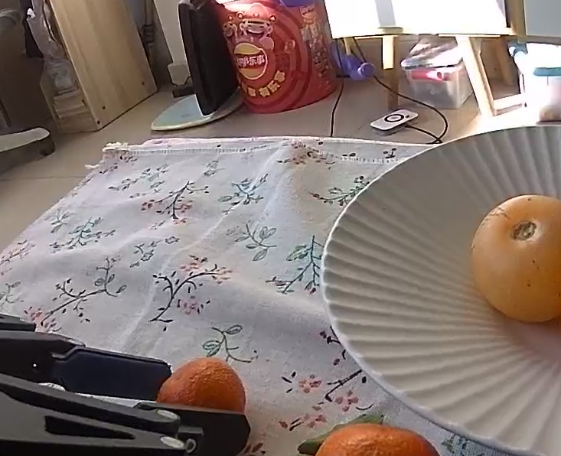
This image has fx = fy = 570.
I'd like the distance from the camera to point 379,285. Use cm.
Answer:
21.9 cm.
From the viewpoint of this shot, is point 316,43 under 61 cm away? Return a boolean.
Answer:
False
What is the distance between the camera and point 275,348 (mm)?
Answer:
259 mm.
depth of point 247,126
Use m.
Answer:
1.375 m.
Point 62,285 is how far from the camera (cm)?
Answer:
35.8 cm.
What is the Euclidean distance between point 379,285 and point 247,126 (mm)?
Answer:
1194 mm.
